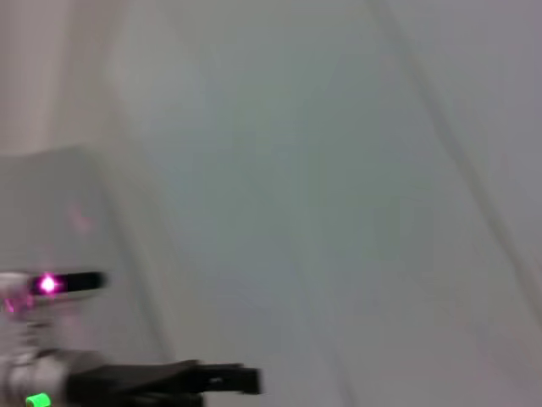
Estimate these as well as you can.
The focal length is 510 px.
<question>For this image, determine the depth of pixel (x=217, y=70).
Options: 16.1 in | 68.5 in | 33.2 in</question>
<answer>33.2 in</answer>
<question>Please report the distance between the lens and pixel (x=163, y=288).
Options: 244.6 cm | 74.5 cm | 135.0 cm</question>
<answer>135.0 cm</answer>
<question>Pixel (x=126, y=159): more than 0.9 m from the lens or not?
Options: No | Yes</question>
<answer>Yes</answer>
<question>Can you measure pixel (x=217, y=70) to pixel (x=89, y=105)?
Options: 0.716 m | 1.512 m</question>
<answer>0.716 m</answer>
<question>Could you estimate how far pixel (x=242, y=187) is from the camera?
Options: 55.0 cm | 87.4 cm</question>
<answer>87.4 cm</answer>
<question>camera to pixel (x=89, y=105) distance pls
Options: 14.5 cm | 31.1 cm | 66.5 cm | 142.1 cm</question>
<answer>142.1 cm</answer>
